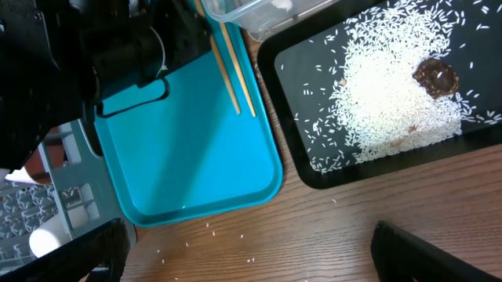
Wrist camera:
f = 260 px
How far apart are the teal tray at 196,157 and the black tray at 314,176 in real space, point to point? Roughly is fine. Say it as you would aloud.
eighteen centimetres
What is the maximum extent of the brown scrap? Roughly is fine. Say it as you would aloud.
four centimetres
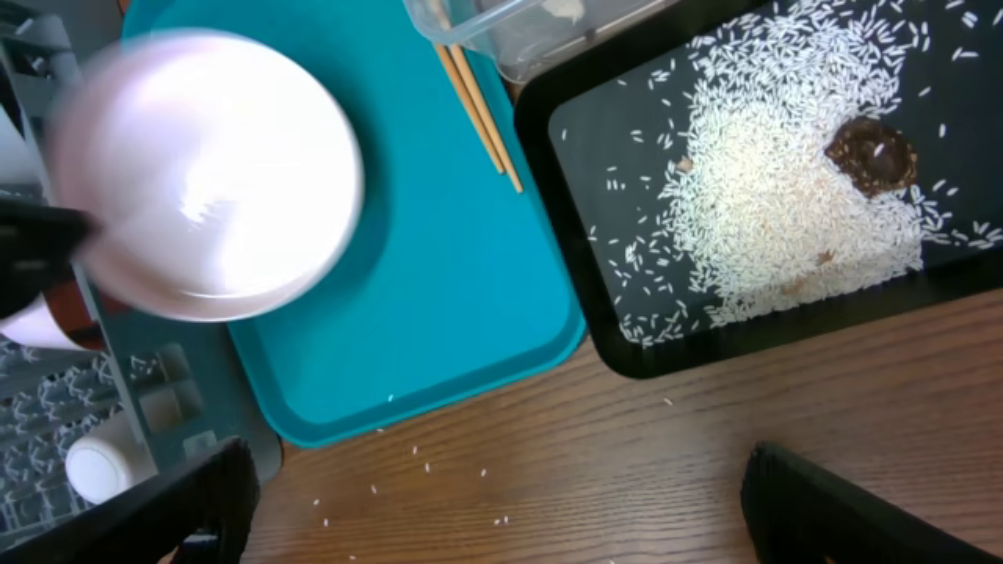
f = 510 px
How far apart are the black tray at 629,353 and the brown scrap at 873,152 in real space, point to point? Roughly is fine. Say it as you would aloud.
seventeen centimetres
